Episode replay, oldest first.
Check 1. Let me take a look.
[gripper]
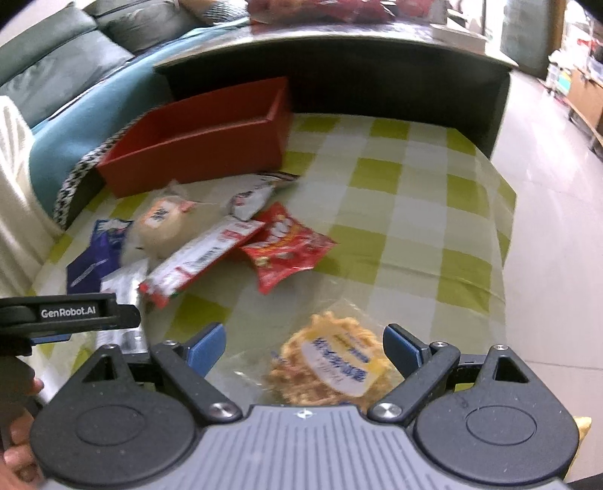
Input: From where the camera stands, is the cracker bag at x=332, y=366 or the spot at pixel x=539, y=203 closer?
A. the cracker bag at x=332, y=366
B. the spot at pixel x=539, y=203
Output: A. the cracker bag at x=332, y=366
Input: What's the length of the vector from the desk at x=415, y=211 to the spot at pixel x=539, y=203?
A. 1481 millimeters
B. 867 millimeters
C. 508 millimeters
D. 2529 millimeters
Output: B. 867 millimeters
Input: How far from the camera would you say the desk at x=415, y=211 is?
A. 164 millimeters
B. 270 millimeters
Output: B. 270 millimeters
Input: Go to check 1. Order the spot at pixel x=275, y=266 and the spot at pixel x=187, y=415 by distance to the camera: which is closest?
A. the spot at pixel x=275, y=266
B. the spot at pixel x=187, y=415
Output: B. the spot at pixel x=187, y=415
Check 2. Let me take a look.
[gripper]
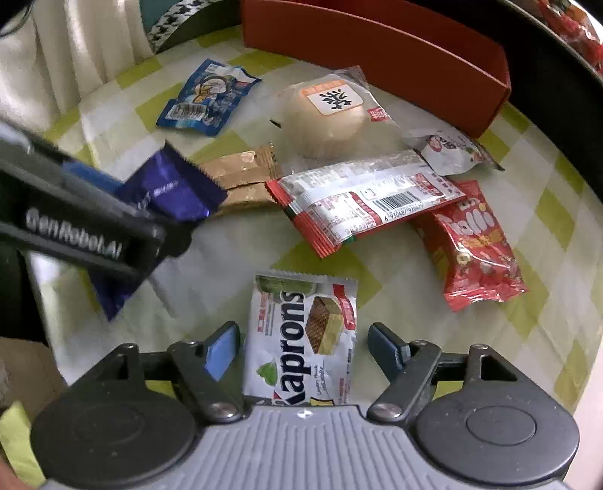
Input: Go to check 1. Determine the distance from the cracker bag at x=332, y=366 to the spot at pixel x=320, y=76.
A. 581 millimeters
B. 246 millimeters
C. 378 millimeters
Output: C. 378 millimeters
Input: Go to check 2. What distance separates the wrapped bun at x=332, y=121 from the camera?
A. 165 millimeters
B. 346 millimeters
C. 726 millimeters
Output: A. 165 millimeters
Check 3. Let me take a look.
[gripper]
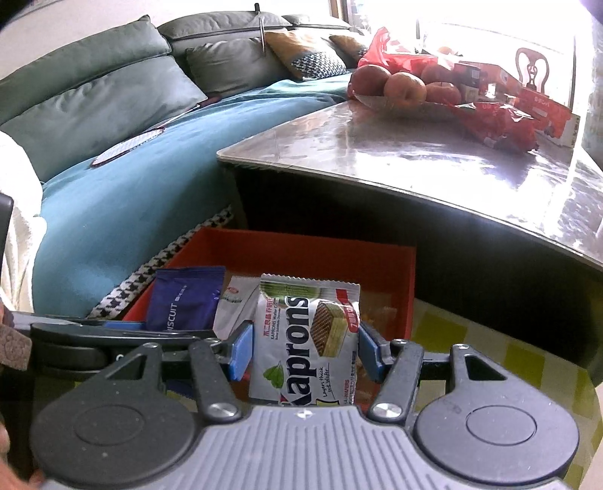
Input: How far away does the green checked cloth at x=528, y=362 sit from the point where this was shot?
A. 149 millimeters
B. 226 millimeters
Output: B. 226 millimeters
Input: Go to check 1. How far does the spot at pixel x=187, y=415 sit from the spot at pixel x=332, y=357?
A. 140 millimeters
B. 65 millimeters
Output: A. 140 millimeters
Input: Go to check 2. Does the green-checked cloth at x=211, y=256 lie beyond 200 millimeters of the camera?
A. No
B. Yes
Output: A. No
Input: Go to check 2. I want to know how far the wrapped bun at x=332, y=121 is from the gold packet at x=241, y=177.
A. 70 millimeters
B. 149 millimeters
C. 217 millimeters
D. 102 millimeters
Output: A. 70 millimeters
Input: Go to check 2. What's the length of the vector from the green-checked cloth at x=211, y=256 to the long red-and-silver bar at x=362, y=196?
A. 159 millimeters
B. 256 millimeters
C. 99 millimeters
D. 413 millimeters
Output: C. 99 millimeters
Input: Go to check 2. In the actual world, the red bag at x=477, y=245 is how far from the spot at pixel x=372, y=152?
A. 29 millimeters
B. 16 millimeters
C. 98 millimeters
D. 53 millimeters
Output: C. 98 millimeters
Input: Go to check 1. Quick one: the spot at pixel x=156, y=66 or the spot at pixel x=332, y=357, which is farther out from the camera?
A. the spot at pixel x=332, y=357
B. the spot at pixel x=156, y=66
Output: B. the spot at pixel x=156, y=66
